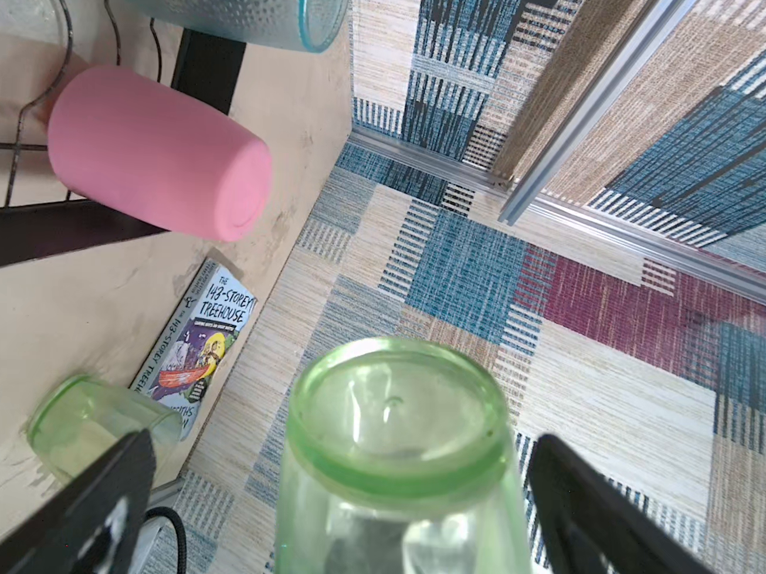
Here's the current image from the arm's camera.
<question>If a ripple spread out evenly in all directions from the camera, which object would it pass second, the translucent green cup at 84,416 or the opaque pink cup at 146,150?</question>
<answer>The translucent green cup</answer>
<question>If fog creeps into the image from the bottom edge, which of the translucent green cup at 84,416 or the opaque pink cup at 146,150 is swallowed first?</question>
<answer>The translucent green cup</answer>
